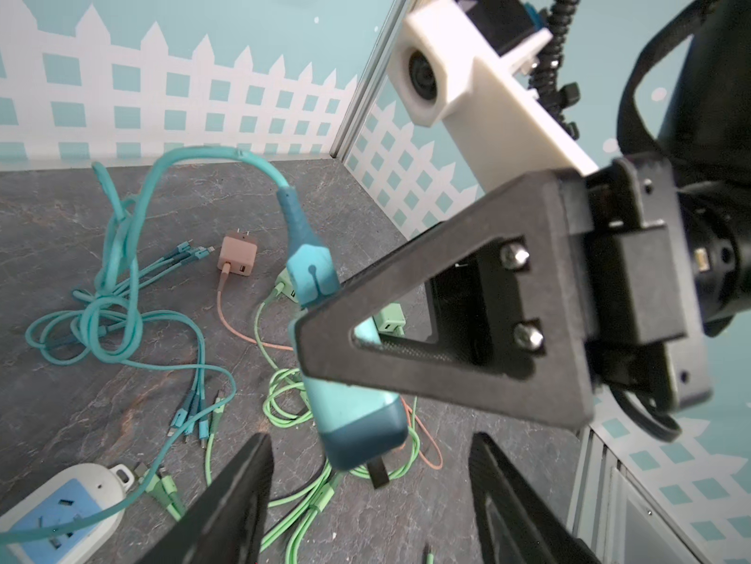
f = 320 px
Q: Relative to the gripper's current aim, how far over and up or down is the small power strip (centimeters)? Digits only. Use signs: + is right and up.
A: (-19.2, -13.3)
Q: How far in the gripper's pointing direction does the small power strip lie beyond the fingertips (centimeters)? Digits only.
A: 7.2
